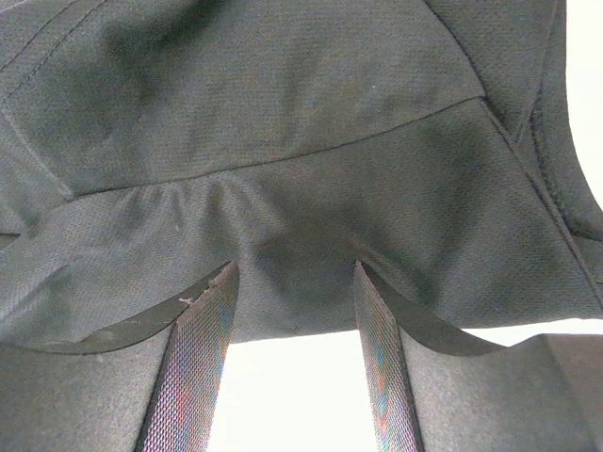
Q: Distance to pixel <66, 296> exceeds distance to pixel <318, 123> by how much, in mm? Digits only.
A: 34
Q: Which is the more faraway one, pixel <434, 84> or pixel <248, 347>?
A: pixel <248, 347>
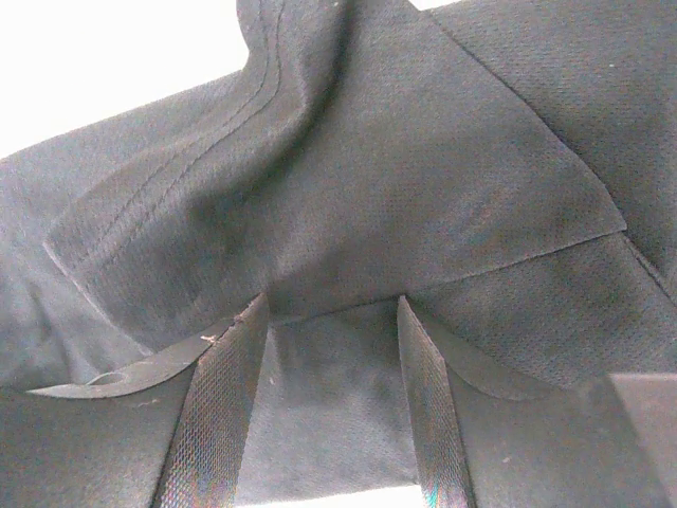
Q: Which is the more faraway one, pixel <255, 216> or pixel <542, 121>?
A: pixel <255, 216>
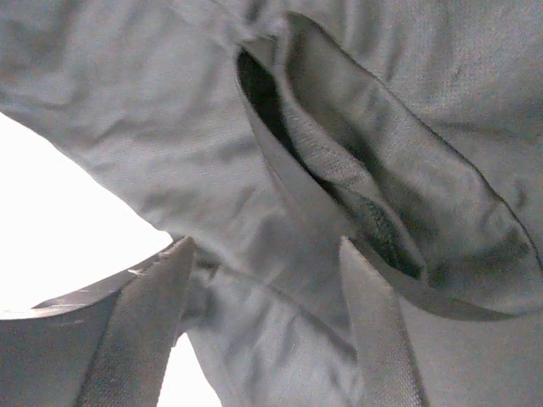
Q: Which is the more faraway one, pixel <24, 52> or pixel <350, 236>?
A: pixel <24, 52>
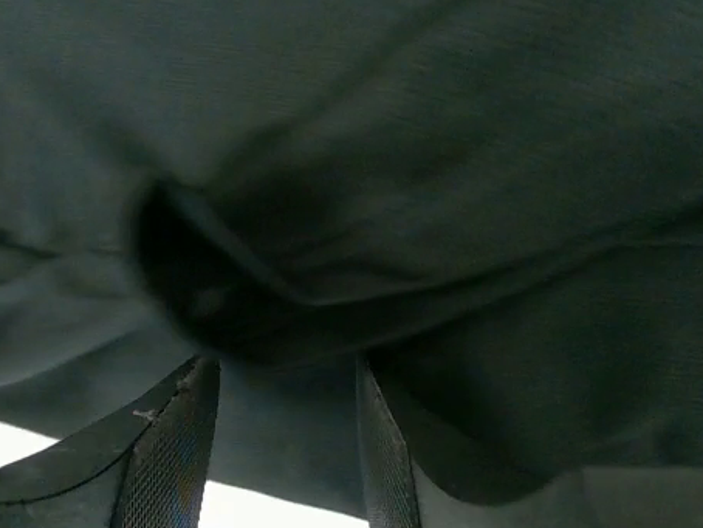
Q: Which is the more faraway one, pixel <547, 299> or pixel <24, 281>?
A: pixel <24, 281>
